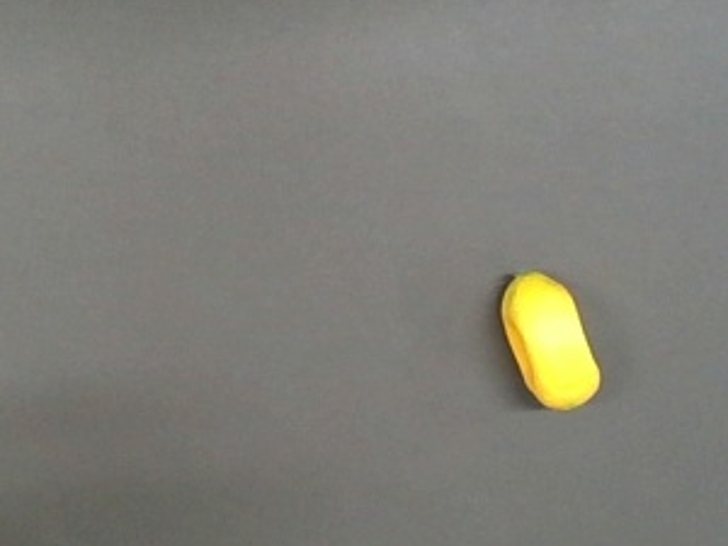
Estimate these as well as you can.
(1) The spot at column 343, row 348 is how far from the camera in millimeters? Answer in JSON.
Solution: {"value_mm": 606}
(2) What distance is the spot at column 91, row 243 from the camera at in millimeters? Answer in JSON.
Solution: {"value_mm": 579}
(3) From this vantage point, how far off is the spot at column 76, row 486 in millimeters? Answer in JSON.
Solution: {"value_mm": 606}
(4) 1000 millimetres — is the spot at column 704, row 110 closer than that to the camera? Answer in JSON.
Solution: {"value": true}
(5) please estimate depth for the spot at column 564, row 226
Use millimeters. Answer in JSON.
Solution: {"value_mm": 604}
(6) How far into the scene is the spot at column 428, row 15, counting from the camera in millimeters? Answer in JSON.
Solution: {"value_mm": 574}
